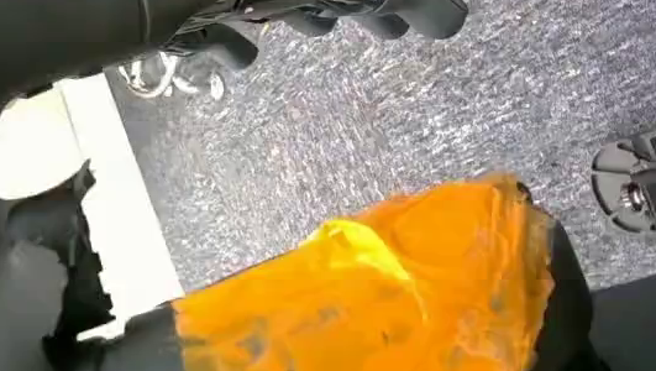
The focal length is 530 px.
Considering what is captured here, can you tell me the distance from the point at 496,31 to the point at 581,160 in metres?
0.133

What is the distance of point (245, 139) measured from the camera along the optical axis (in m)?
0.723

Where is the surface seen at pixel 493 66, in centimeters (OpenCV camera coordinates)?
(14.9, -10.7, 47.5)

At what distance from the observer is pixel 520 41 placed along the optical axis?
17.89 inches

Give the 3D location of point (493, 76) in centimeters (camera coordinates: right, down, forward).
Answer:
(14.9, -9.9, 47.8)

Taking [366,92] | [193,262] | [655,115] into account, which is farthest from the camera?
[193,262]

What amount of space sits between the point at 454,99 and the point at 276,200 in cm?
29.5

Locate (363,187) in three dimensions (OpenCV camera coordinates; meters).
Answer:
(0.041, 0.002, 0.610)

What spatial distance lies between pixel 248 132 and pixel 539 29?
0.399 m

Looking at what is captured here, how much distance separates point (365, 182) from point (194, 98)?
0.314 meters

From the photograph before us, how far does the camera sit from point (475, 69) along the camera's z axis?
488 millimetres

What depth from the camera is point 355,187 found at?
0.617 meters

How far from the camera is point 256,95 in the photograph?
2.268 feet

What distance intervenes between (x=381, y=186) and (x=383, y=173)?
16mm

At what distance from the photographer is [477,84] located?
490 millimetres

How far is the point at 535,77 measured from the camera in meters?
0.453

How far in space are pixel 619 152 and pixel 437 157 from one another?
168mm

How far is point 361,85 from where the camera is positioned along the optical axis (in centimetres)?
57.9

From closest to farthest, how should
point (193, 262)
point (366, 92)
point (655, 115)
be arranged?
point (655, 115) → point (366, 92) → point (193, 262)

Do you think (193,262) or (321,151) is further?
(193,262)

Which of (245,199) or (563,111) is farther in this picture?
(245,199)

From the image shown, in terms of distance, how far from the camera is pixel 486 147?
500 millimetres
